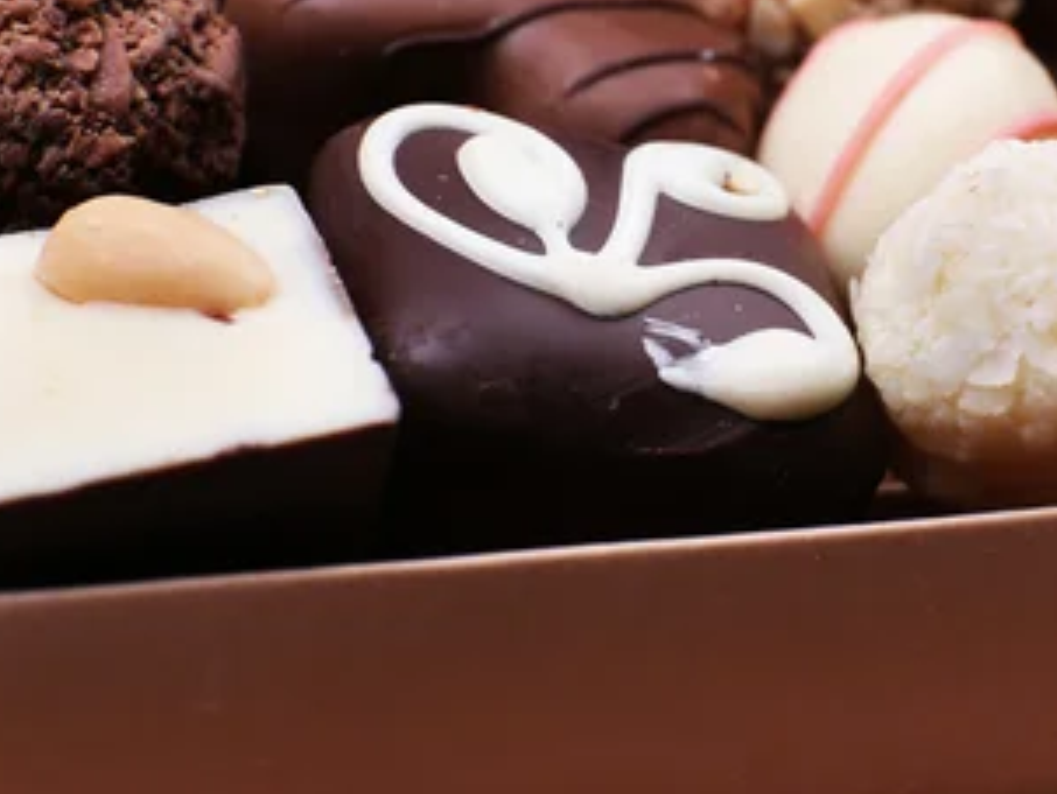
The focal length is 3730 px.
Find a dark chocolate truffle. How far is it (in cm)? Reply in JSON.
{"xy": [568, 365], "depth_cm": 20.5}
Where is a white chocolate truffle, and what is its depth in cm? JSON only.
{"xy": [106, 403], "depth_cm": 19.4}
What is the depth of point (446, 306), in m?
0.206
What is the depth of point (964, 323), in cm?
21.2
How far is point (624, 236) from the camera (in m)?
0.213
